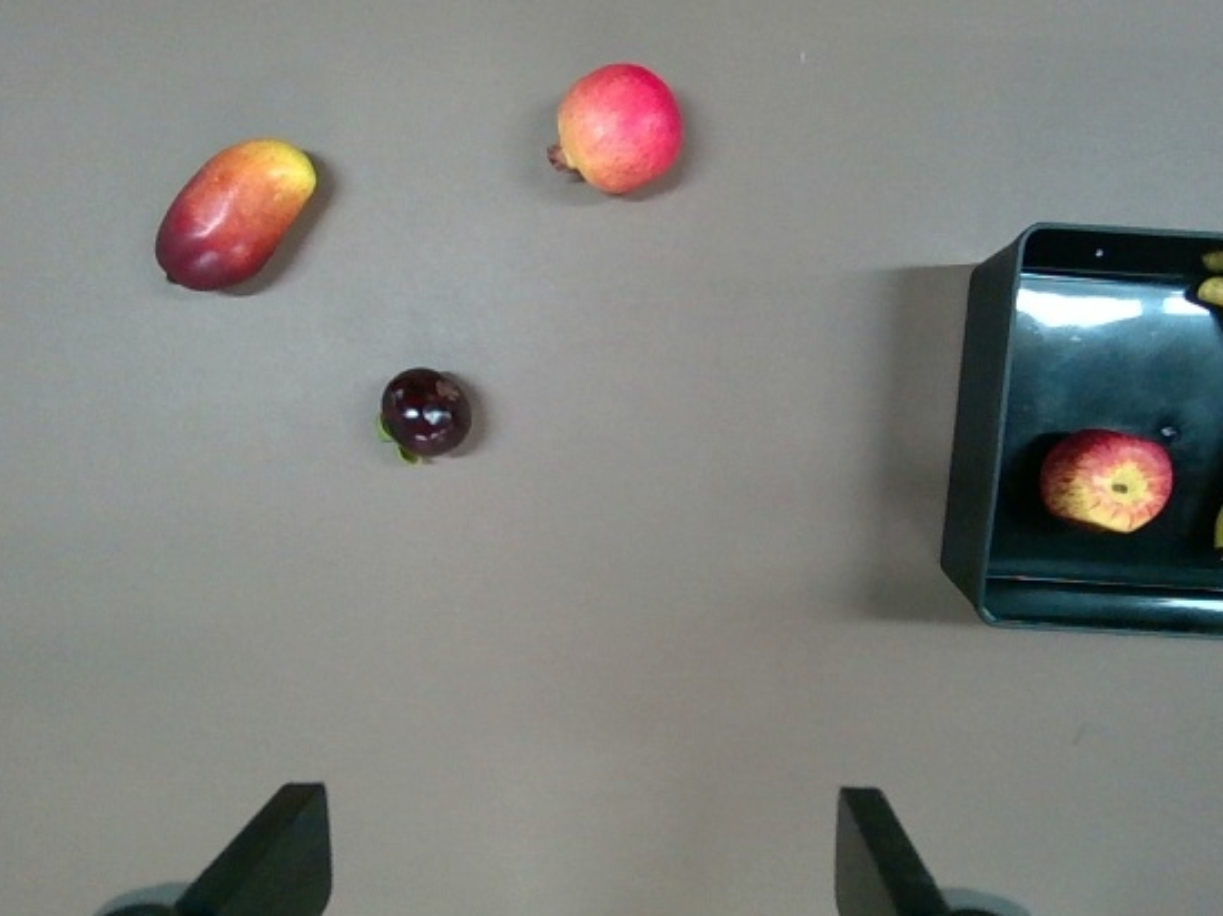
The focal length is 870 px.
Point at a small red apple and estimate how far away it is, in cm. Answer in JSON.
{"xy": [1106, 479], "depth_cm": 54.7}
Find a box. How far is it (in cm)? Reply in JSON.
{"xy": [1086, 327], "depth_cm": 59.8}
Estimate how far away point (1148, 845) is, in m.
0.650
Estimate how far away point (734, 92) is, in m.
0.581
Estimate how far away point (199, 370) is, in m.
0.621
